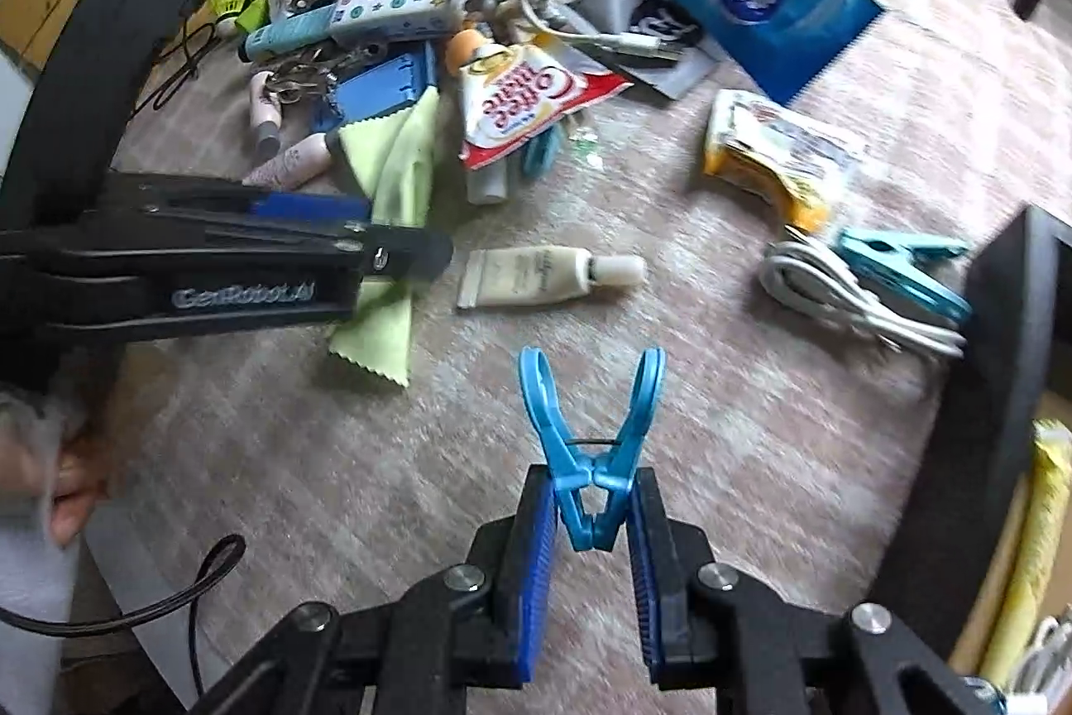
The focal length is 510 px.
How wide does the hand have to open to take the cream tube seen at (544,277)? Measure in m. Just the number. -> 0.022
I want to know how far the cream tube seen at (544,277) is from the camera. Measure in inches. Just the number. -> 7.1
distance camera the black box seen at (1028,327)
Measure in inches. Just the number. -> 4.0
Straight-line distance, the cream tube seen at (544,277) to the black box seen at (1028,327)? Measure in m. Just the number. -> 0.159
